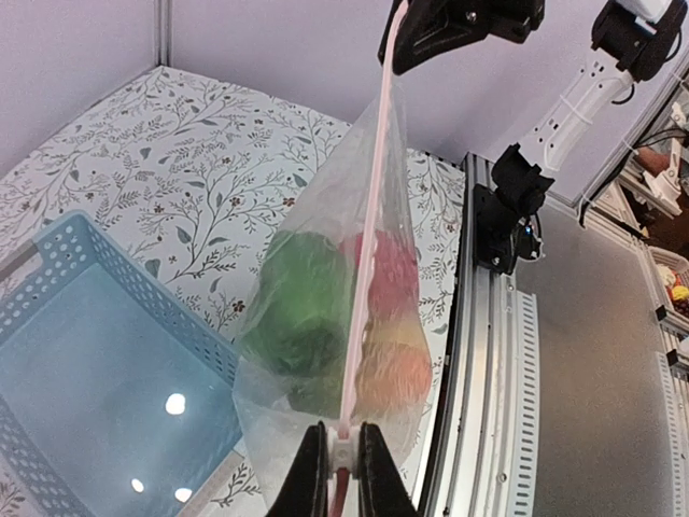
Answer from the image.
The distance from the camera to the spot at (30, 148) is 460 millimeters.
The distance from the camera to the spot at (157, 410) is 298 millimeters.
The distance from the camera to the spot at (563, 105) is 395 millimeters.
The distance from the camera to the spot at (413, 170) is 631 millimeters.
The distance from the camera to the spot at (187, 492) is 259 millimeters.
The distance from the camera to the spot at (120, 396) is 293 millimeters.
